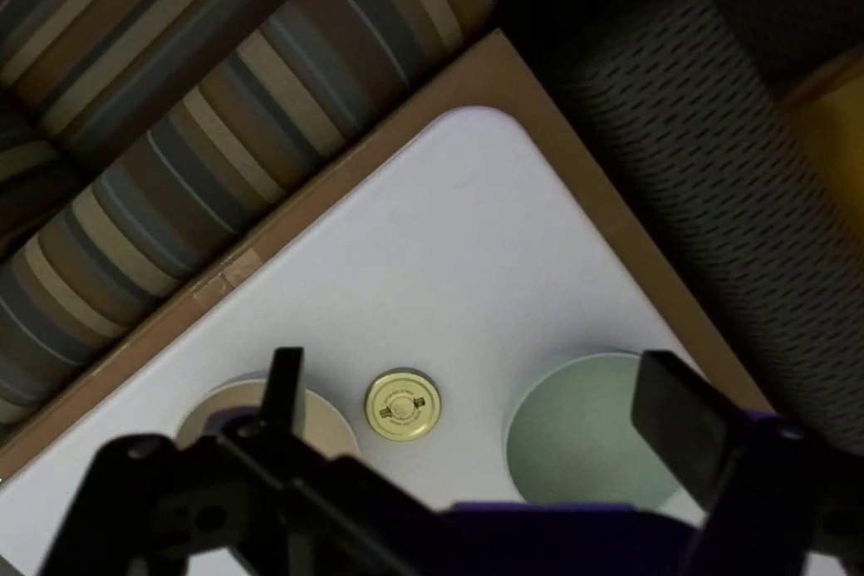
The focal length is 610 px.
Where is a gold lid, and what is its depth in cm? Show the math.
Position in the image: (403, 406)
Endpoints: (365, 405), (440, 405)
Apparent span = 440 - 365 = 75 px
Actual span ≈ 6.7 cm
Depth = focal length * actual span / apparent span = 610 * 6.7 / 75 = 54.5 cm
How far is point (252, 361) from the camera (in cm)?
53.6
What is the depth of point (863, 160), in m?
0.600
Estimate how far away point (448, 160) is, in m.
0.490
